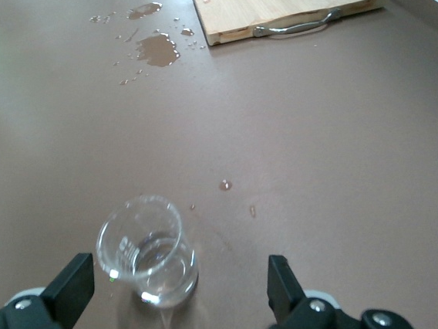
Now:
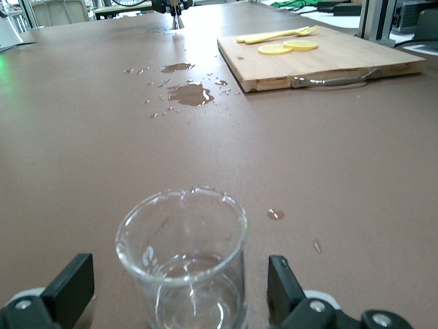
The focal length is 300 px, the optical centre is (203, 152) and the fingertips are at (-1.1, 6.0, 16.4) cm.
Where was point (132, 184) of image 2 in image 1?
[111, 165]
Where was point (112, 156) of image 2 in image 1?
[91, 134]
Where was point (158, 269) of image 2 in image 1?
[133, 250]
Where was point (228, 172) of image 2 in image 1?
[190, 145]
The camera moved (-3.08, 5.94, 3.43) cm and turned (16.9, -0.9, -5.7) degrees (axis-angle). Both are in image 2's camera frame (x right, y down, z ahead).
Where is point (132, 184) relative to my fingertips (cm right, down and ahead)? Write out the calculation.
Match in image 1: (111, 165)
Lens distortion: small
Corrected for the turn = (111, 165) rotated by (-16.9, 0.9, 5.7) degrees = (106, 247)
Disparity in y = 247 - 184 = 63 px
Pixels from centre = 247 - 152 = 95 px
Depth = (focal length * move down - pixels from centre * move ahead) / disparity = (300 * 5.94 - 95 * 3.43) / 63 = (1782 - 325.85) / 63 = 1456.15 / 63 = 23.1 cm
Right of the camera = (x - centre x) * depth / focal length = (132 - 203) * 23.1 / 300 = -5.5 cm
Down from the camera = (y - centre y) * depth / focal length = (184 - 152) * 23.1 / 300 = 2.5 cm
Offset = (right, down, depth) - fingertips = (-5.5, 2.5, 23.1) - (-1.1, 6.0, 16.4) = (-4.4, -3.5, 6.7) cm
Between the fingers? no
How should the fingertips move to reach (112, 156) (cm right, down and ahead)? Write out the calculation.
Match in image 1: (91, 134)
Lens distortion: small
Corrected for the turn = (91, 134) rotated by (-16.9, 0.9, 5.7) degrees = (92, 212)
Disparity in y = 212 - 156 = 56 px
Pixels from centre = 212 - 152 = 60 px
Depth = (focal length * move down - pixels from centre * move ahead) / disparity = (300 * 5.94 - 60 * 3.43) / 56 = (1782 - 205.8) / 56 = 1576.2 / 56 = 28.1 cm
Right of the camera = (x - centre x) * depth / focal length = (112 - 203) * 28.1 / 300 = -8.5 cm
Down from the camera = (y - centre y) * depth / focal length = (156 - 152) * 28.1 / 300 = 0.4 cm
Offset = (right, down, depth) - fingertips = (-8.5, 0.4, 28.1) - (-1.1, 6.0, 16.4) = (-7.4, -5.6, 11.7) cm
Between the fingers? no
